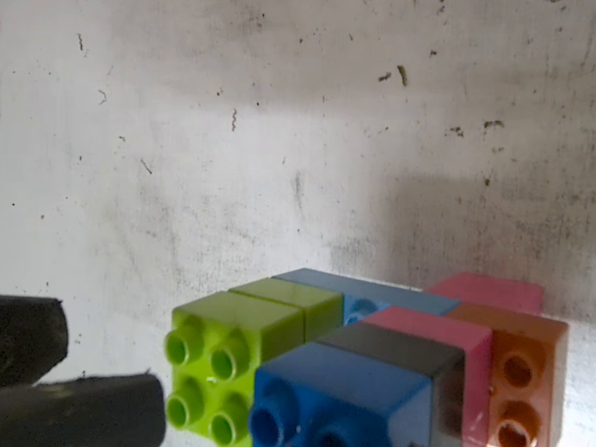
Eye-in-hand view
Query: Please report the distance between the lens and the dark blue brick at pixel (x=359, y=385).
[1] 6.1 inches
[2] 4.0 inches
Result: [2]
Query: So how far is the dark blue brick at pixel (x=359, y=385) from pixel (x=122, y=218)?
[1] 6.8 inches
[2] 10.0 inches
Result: [2]
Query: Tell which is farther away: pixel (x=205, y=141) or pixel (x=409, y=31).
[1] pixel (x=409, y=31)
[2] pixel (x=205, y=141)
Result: [2]
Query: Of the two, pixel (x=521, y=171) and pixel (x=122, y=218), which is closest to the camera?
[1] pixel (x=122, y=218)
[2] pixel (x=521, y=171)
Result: [2]
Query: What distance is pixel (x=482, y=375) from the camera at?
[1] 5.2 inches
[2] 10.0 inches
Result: [1]
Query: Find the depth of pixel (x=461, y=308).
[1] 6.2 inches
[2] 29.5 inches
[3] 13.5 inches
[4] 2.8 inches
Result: [1]
